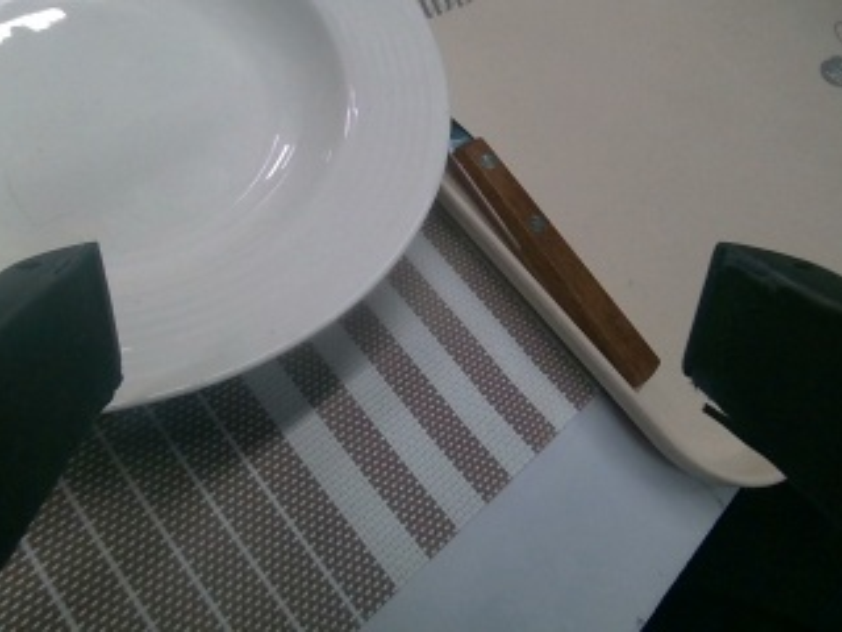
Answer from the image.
Q1. Quick check: the brown handle at (x=538, y=243) wider than 3 cm? Answer yes or no.
A1. No

Q2. What is the longest measurement of the brown handle at (x=538, y=243)?
A2. 9.7 cm

